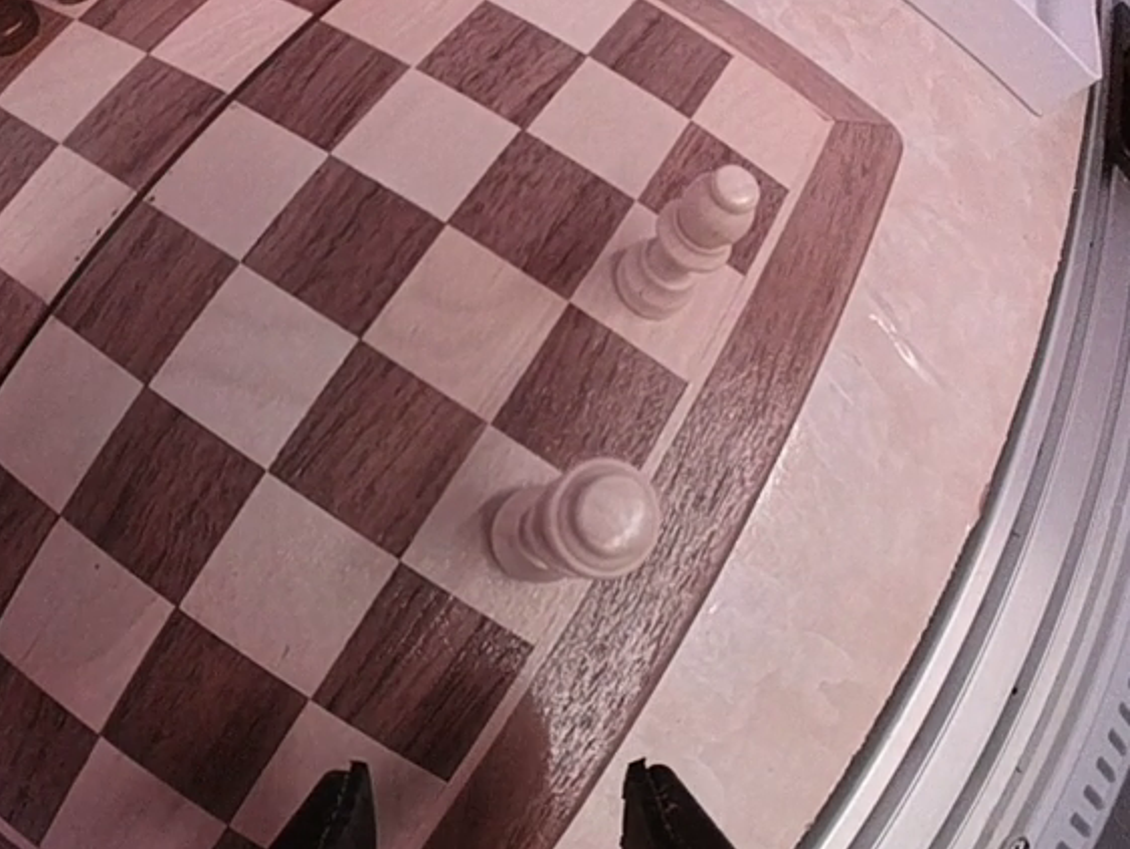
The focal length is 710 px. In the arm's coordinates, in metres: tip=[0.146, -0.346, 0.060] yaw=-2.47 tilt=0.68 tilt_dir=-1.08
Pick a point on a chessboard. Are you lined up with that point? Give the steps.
Chessboard: pixel (230, 304)
Where the gripper would land if it went straight down: (474, 756)
Offset right in the image ≈ -0.047 m
Offset up in the image ≈ 0.086 m
Image right, in the arm's axes = (cos(yaw), sin(yaw)) = (cos(-2.47), sin(-2.47)) = (-0.783, -0.622)
Image up, in the arm's axes = (-sin(yaw), cos(yaw)) = (0.622, -0.783)
Move = offset right × image right + offset up × image up = -0.047 × (-0.783, -0.622) + 0.086 × (0.622, -0.783) = (0.090, -0.038) m
New position = tip + move = (0.146, -0.346) + (0.090, -0.038) = (0.236, -0.384) m
Distance to move = √(0.090² + (-0.038)²) = 0.098 m
Lined up (within 0.02 m)? 0.098 ≥ 0.02, so no
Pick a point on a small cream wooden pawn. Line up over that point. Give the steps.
Small cream wooden pawn: pixel (658, 274)
Where the gripper would land if it went straight down: (474, 756)
Offset right in the image ≈ 0.036 m
Offset up in the image ≈ 0.090 m
Image right, in the arm's axes = (cos(yaw), sin(yaw)) = (cos(-2.47), sin(-2.47)) = (-0.783, -0.622)
Image up, in the arm's axes = (-sin(yaw), cos(yaw)) = (0.622, -0.783)
Move = offset right × image right + offset up × image up = 0.036 × (-0.783, -0.622) + 0.090 × (0.622, -0.783) = (0.028, -0.093) m
New position = tip + move = (0.146, -0.346) + (0.028, -0.093) = (0.174, -0.439) m
Distance to move = √(0.028² + (-0.093)²) = 0.097 m
Lined up to begin with (within 0.02 m)? 0.097 ≥ 0.02, so no
